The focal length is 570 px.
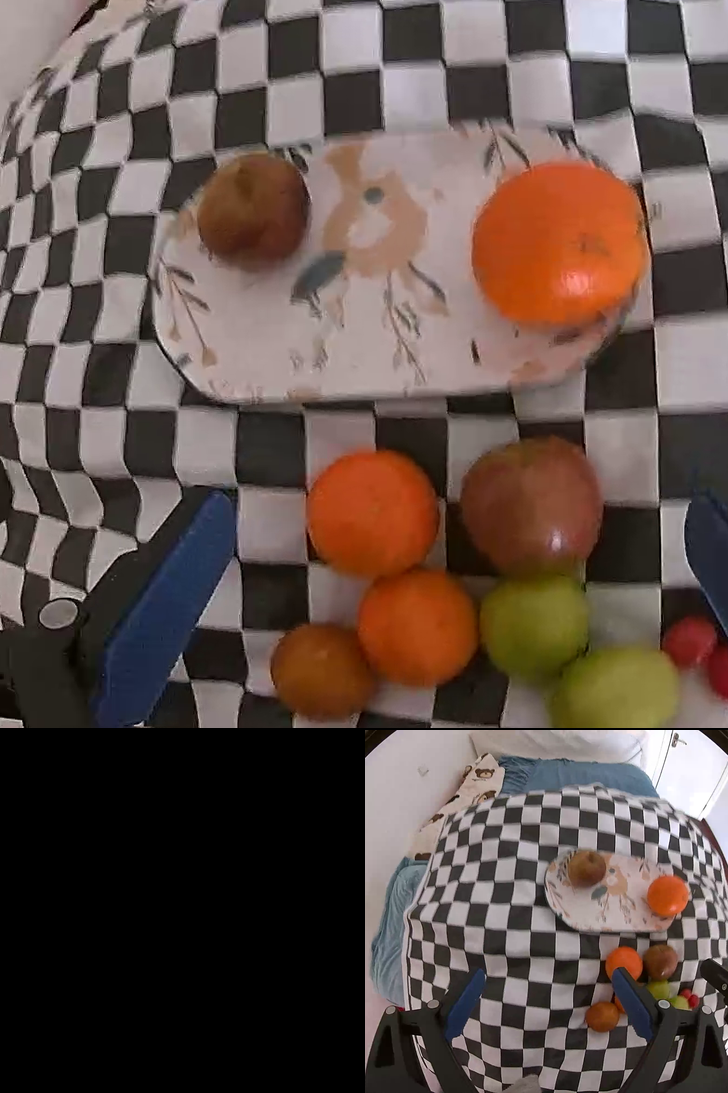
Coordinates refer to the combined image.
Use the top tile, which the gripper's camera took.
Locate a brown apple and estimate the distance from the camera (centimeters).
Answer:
(255, 207), 29.2 centimeters

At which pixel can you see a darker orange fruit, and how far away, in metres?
(323, 672), 0.252 metres

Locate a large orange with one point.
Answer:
(559, 244)

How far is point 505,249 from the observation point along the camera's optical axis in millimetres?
242

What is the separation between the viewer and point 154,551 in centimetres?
9.3

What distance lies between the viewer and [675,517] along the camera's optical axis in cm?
22.5

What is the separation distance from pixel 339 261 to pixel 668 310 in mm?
182

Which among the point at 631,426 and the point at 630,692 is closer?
the point at 630,692

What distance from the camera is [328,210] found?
1.098ft

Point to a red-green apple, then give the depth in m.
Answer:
(531, 506), 0.231 m

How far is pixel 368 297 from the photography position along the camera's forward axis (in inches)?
12.48

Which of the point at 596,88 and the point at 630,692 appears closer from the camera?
the point at 630,692

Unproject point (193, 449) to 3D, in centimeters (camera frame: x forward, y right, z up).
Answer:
(31.1, -9.7, -4.8)

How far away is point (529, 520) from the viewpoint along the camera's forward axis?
0.231 meters

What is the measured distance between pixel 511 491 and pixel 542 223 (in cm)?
11.6

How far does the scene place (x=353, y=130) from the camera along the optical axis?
1.080 ft

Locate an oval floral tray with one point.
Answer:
(312, 340)

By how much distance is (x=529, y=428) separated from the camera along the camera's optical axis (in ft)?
0.917

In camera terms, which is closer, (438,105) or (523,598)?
(523,598)

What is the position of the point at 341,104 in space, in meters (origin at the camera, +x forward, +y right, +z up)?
(0.328, -0.018, 0.159)

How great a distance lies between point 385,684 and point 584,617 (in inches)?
4.27

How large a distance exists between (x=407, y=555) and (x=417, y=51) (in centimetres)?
28.5
